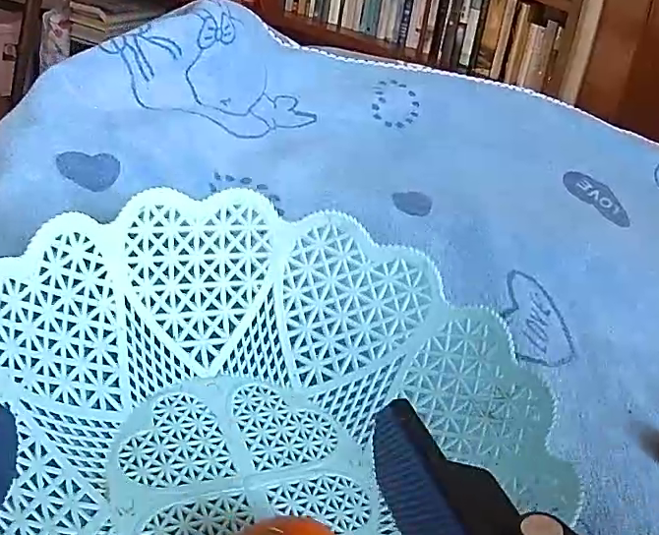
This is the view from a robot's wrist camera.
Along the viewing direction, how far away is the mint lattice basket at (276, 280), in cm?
27.1

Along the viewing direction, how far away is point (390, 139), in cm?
50.7

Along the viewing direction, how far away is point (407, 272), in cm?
27.2

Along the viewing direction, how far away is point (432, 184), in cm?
45.4

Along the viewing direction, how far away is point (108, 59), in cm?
36.3

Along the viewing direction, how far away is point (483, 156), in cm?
52.1

